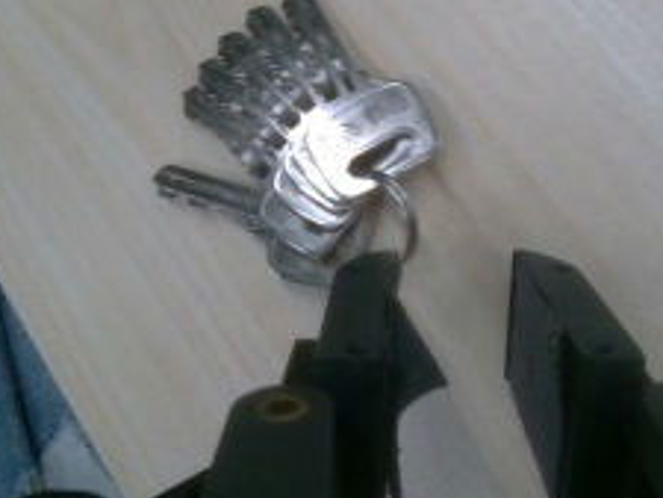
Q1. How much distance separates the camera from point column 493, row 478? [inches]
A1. approx. 4.8 inches

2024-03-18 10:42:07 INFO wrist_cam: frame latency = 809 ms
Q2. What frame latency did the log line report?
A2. 809 ms

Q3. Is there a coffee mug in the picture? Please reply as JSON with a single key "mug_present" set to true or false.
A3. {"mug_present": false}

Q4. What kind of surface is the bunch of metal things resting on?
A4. A pale, wood-grained surface

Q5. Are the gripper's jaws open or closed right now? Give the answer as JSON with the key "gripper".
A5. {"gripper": "open"}

